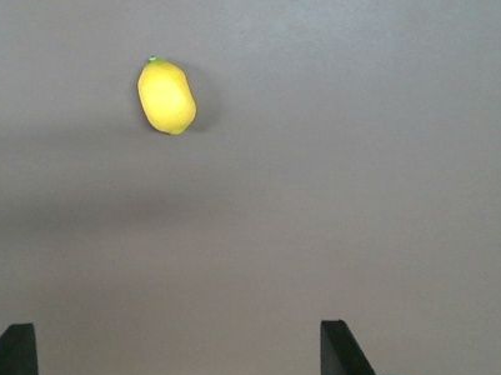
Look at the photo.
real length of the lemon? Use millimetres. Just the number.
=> 90
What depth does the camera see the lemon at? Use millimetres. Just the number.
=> 530
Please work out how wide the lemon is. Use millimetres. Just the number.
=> 56
